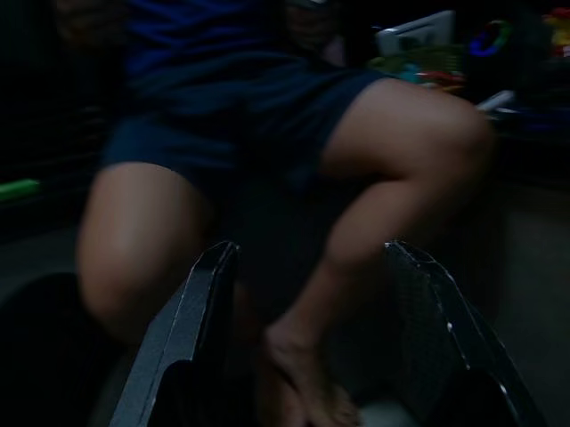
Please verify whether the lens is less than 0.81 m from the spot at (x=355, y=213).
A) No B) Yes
B
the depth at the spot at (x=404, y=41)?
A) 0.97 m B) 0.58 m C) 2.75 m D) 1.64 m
A
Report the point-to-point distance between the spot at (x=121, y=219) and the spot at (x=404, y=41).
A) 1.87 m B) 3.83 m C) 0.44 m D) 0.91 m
D
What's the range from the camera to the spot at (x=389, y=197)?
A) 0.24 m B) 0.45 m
B
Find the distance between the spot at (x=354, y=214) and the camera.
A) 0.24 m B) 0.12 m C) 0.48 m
C
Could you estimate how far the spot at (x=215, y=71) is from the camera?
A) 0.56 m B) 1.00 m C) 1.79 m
A
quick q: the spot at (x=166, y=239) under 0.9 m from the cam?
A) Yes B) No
A
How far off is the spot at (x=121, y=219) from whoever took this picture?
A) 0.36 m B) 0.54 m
A
